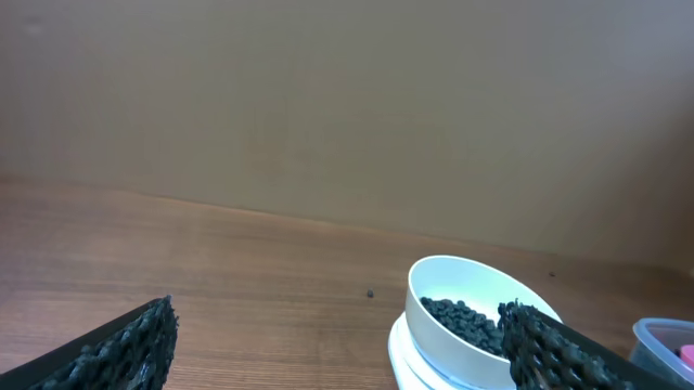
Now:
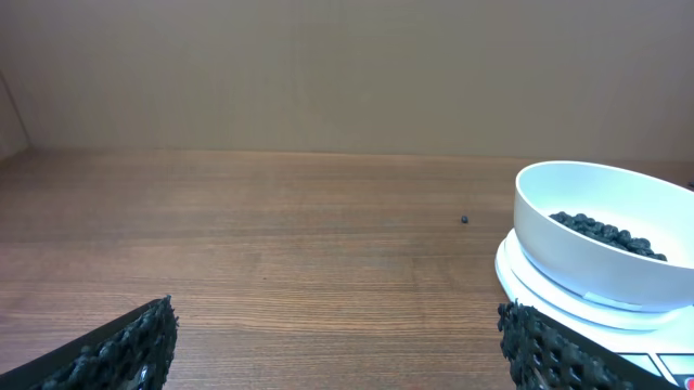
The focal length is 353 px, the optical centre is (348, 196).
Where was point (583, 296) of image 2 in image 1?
[449, 378]
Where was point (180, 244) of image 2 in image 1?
[89, 299]
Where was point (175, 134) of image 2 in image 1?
[99, 173]
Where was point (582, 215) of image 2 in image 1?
[462, 302]
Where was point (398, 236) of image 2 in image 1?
[309, 306]
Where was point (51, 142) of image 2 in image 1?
out of view
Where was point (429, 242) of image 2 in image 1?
[336, 314]
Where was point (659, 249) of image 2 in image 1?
hidden
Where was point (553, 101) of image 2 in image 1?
[456, 192]
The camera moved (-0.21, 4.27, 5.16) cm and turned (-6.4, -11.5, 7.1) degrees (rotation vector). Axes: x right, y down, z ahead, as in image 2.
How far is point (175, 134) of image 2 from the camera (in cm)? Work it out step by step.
Match in image 1: (99, 173)
Lens distortion: small
Without the rotation = (99, 173) rotated by (6.4, 11.5, -7.1) degrees = (188, 162)
Parallax in y = 162 − 134 = 28 px
Pixels from centre = 162 − 196 = -34 px
Depth = (focal length × move down − pixels from centre × move ahead) ÷ parallax = (353 × 4.27 − (-34) × 5.16) ÷ 28 = (1507.31 − (-175.44)) ÷ 28 = 1682.75 ÷ 28 = 60.1 cm
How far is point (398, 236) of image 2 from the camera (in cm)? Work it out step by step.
Match in image 1: (309, 306)
Lens distortion: small
Without the rotation = (309, 306) rotated by (6.4, 11.5, -7.1) degrees = (391, 264)
Parallax in y = 264 − 236 = 28 px
Pixels from centre = 264 − 196 = 68 px
Depth = (focal length × move down − pixels from centre × move ahead) ÷ parallax = (353 × 4.27 − 68 × 5.16) ÷ 28 = (1507.31 − 350.88) ÷ 28 = 1156.43 ÷ 28 = 41.3 cm
